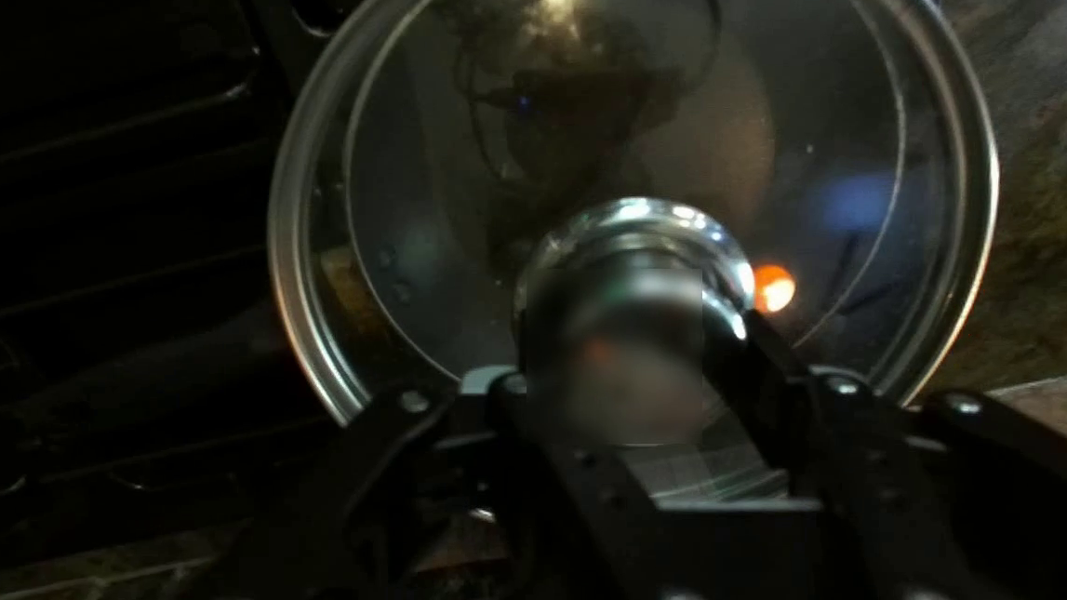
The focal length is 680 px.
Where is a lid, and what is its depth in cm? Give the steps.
Pixel: (550, 80)
Opposite edges: (274, 187), (995, 162)
Size in pixels = sqrt((995 - 274)^2 + (187 - 162)^2) = 721 px
Real size: about 18.3 cm
Depth = focal length * real size / size in pixels = 680 * 18.3 / 721 = 17.3 cm
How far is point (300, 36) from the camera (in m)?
0.279
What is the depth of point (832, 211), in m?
0.196
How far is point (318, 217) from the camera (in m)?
0.186
